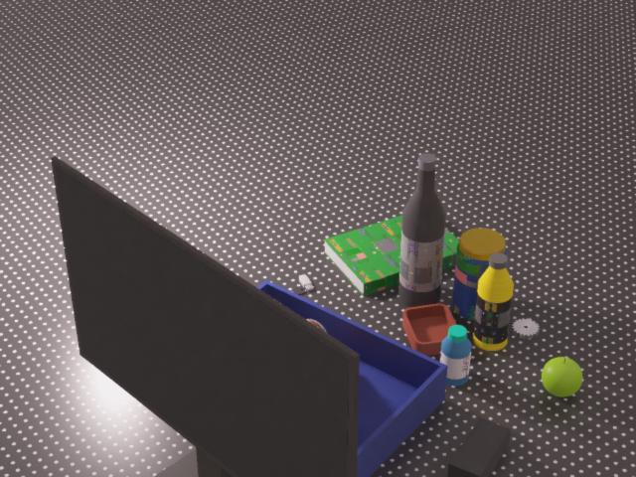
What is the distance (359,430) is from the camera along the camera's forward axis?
81.00 inches

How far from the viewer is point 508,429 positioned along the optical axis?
6.598 ft

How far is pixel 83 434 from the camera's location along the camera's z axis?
80.91 inches

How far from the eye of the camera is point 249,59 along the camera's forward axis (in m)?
3.090

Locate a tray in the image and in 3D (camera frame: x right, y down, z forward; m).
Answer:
(427, 327), at (0.196, 0.158, 2.267)

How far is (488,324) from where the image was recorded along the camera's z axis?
2.187 m

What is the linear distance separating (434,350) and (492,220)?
431mm

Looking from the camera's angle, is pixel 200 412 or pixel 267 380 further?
pixel 200 412

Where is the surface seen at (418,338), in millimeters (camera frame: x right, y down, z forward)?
(178, 176, 2243)

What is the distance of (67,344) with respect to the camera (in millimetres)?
2236

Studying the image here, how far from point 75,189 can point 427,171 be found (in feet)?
2.141

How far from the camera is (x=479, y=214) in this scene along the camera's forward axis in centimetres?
255.7

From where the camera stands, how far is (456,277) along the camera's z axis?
7.414ft

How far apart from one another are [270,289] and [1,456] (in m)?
0.544

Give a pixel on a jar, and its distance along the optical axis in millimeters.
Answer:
(473, 266), 2210 millimeters

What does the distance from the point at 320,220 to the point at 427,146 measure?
1.188ft

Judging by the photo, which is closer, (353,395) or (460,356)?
(353,395)

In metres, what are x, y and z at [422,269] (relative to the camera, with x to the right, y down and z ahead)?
(0.186, 0.056, 2.259)

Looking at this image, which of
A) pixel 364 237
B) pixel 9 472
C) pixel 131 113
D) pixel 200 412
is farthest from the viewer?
pixel 131 113
